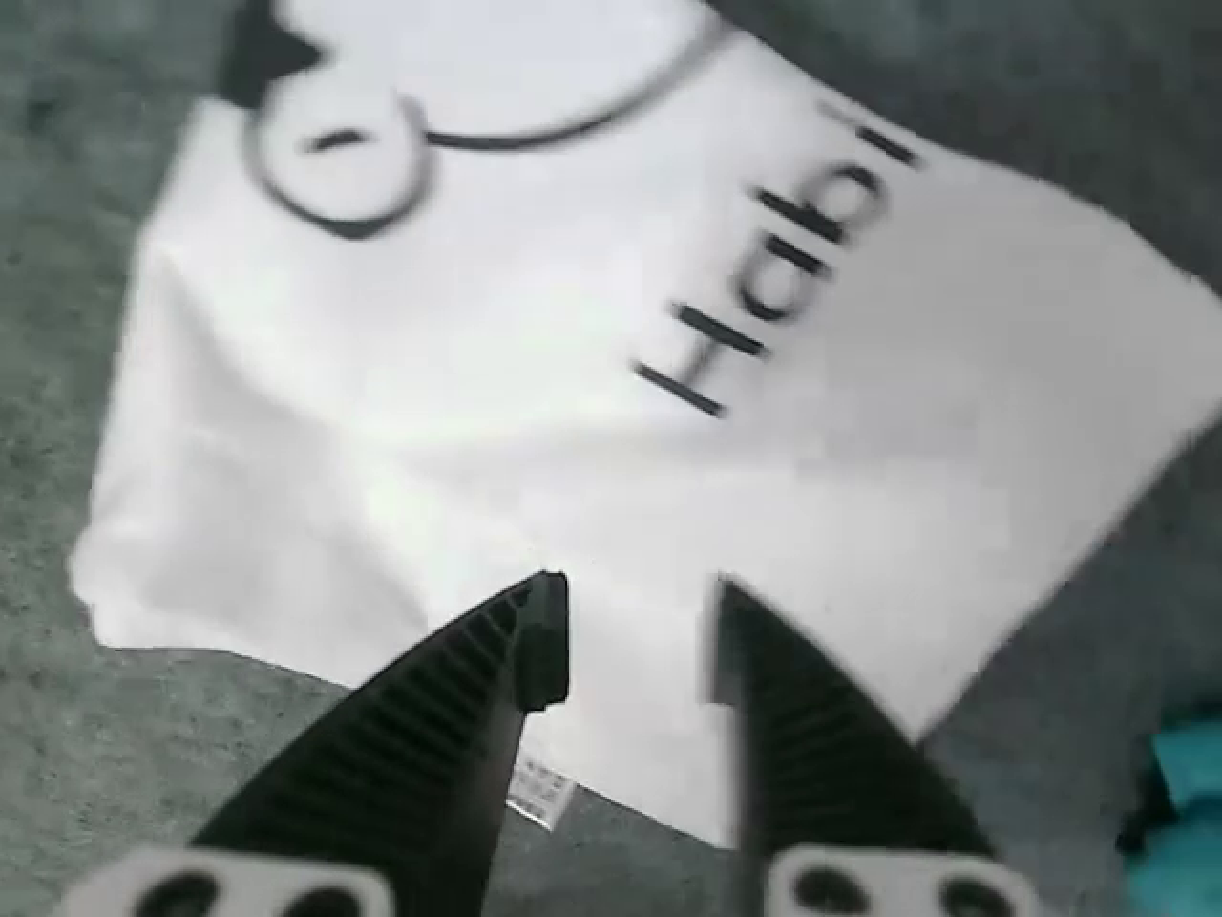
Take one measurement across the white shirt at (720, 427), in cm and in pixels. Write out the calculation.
Actual size ≈ 20.0 cm
Edges: (139, 237), (1090, 549)
Size in pixels = sqrt((1090 - 139)^2 + (549 - 237)^2) = 1001 px
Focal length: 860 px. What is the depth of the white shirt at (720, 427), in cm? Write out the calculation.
Depth = focal length * actual size / size in pixels = 860 * 20.0 / 1001 = 17.2 cm
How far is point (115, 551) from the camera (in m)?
0.195
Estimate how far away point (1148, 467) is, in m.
0.175
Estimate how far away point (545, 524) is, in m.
0.187
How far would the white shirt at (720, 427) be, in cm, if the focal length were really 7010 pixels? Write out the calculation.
Depth = focal length * actual size / size in pixels = 7010 * 20.0 / 1001 = 140.1 cm
